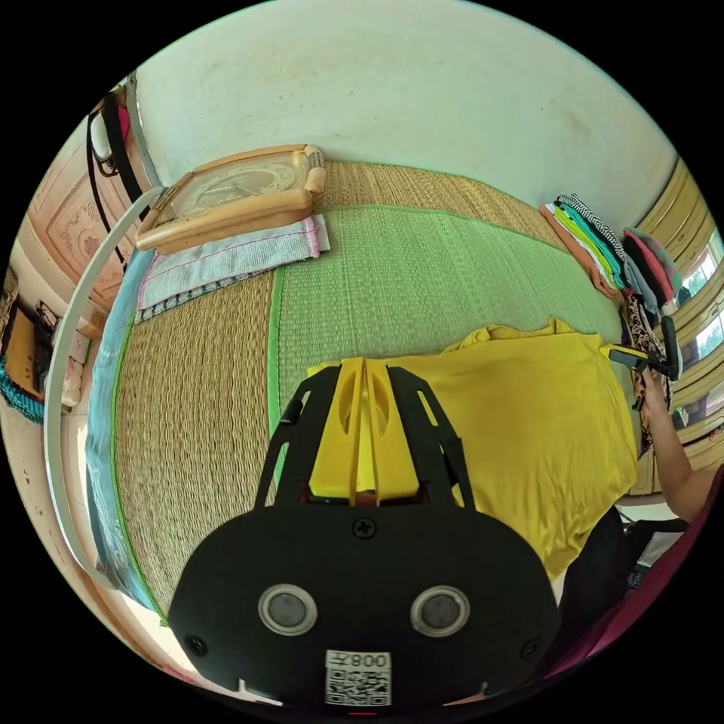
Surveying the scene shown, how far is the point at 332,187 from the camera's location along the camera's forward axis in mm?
424

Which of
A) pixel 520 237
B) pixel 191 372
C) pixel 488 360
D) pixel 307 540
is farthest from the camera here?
pixel 520 237

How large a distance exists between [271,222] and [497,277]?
480 millimetres

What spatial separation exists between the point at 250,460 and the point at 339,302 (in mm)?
255

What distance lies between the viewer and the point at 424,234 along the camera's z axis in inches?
15.77

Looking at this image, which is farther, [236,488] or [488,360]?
[488,360]

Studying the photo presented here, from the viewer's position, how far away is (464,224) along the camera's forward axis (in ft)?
1.45

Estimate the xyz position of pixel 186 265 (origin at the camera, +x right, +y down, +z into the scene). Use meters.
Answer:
(-0.329, -0.187, 0.277)

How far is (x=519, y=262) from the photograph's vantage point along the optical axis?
0.43m

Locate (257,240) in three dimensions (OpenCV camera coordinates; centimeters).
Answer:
(-19.1, -22.5, 30.5)

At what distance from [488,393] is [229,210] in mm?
519

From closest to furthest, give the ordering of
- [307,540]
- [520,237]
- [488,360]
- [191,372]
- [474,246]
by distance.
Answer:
[307,540] < [191,372] < [488,360] < [474,246] < [520,237]

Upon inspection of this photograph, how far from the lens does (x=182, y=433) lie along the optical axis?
219mm

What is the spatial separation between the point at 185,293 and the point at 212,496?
1.078ft

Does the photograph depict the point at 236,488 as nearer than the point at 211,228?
Yes

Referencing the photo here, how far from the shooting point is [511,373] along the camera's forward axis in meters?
0.31

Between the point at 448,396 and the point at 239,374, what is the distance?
0.29m

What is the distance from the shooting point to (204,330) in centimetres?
27.1

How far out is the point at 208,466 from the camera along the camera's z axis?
21.3 cm

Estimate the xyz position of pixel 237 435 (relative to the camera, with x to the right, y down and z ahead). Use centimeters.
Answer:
(-16.4, 8.6, 23.3)

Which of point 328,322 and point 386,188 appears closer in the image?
point 328,322

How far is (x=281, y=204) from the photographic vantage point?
0.917 feet

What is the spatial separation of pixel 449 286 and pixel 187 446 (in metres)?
0.50
